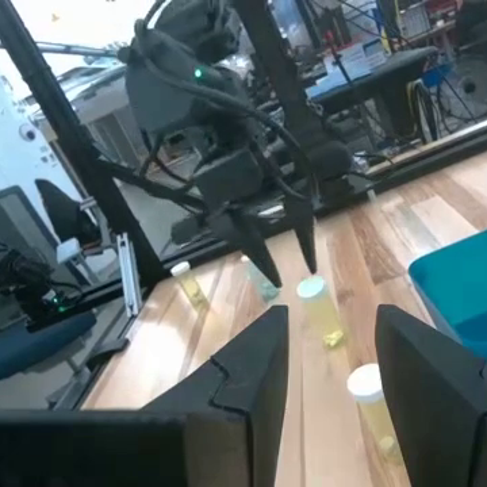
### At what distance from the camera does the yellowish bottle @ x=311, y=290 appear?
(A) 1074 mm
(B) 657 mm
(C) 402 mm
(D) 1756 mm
C

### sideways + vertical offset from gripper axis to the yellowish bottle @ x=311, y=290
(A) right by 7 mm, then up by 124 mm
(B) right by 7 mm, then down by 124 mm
B

